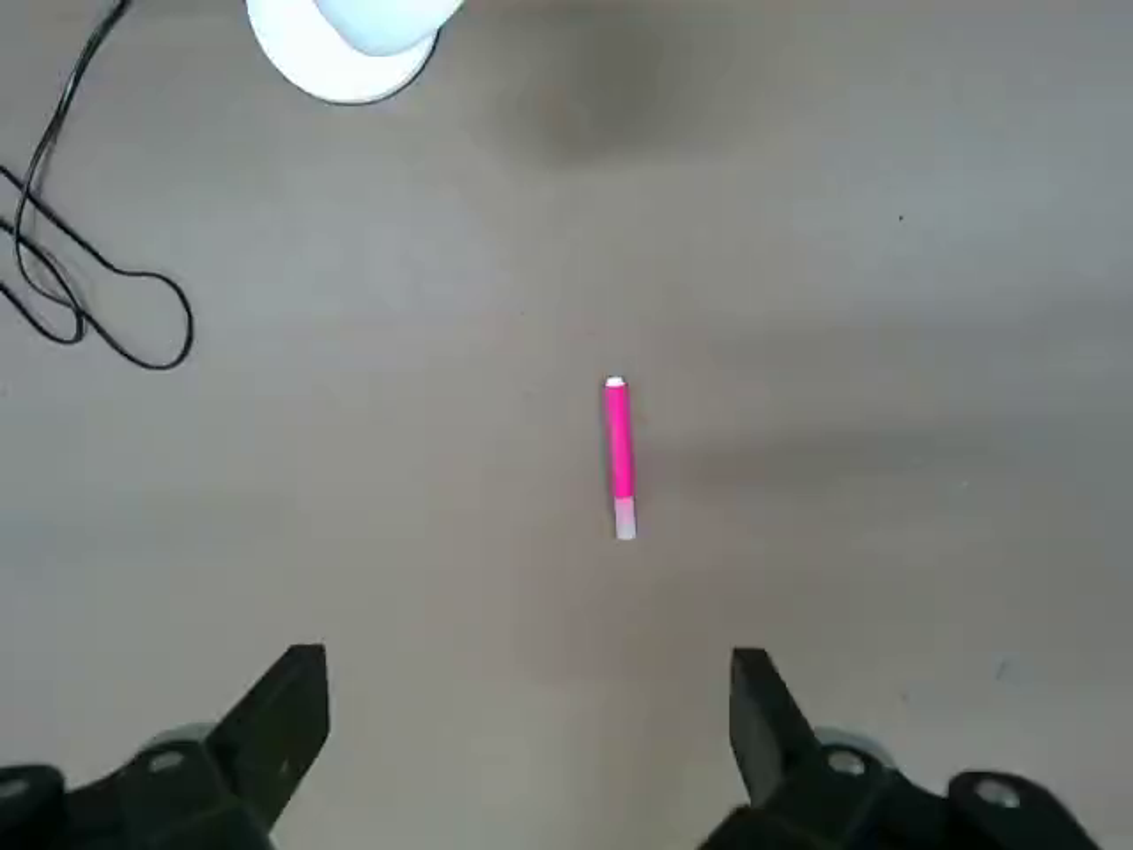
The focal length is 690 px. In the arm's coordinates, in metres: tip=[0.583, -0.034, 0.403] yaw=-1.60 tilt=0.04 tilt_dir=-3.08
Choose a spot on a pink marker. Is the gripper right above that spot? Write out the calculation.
Pink marker: at (620, 434)
Where the gripper would land: (566, 416)
Error right in the image ≈ 0.043 m
Error up in the image ≈ -0.015 m
Image right, in the arm's axes = (cos(yaw), sin(yaw)) = (cos(-1.60), sin(-1.60)) = (-0.029, -1.000)
Image up, in the arm's axes = (-sin(yaw), cos(yaw)) = (1.000, -0.029)
Move = error right × image right + error up × image up = 0.043 × (-0.029, -1.000) + (-0.015) × (1.000, -0.029) = (-0.016, -0.043) m
Goal = tip + move = (0.583, -0.034) + (-0.016, -0.043) = (0.567, -0.077) m
Distance to move = √((-0.016)² + (-0.043)²) = 0.046 m
Lined up (within 0.02 m)? 0.046 ≥ 0.02, so no
